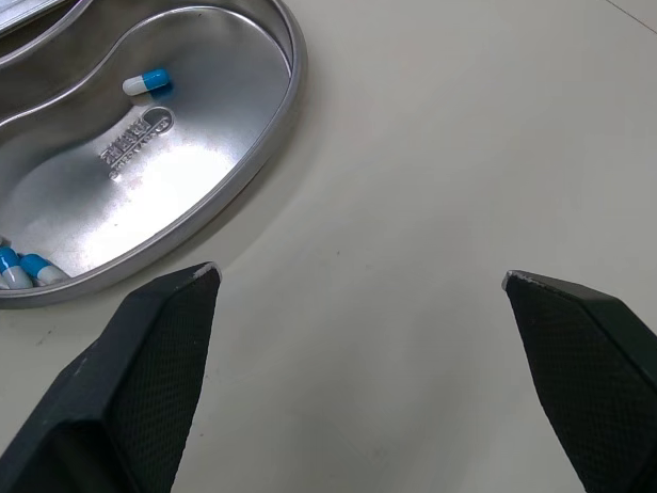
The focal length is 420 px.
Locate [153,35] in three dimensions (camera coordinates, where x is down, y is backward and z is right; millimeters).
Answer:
(-102, -201, -86)

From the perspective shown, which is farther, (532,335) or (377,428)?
(377,428)

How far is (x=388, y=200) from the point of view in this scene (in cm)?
17.8

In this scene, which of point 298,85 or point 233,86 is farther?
point 233,86

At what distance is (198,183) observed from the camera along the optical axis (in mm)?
179

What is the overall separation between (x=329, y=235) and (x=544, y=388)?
0.342ft

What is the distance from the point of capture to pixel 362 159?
184 millimetres

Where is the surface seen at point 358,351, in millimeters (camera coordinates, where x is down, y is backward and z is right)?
(38, -150, 11)

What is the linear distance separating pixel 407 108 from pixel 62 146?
158 mm

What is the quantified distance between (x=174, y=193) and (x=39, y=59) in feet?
0.268

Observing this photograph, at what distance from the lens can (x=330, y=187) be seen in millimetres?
180

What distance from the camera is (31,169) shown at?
179mm

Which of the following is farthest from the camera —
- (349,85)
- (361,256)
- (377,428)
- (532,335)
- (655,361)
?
(349,85)

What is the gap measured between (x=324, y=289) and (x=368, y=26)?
139mm

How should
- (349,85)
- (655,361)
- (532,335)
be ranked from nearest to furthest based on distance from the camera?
(655,361), (532,335), (349,85)

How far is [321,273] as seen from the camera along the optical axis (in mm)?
165

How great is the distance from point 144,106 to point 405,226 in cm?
13.3

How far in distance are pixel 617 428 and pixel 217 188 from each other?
137 mm

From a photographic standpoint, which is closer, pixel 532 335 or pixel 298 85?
pixel 532 335

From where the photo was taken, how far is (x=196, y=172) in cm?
18.1

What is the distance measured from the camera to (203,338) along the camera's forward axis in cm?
8.8

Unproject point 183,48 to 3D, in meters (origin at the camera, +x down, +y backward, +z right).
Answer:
(-0.097, -0.202, -0.071)

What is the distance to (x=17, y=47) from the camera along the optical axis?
0.175 meters
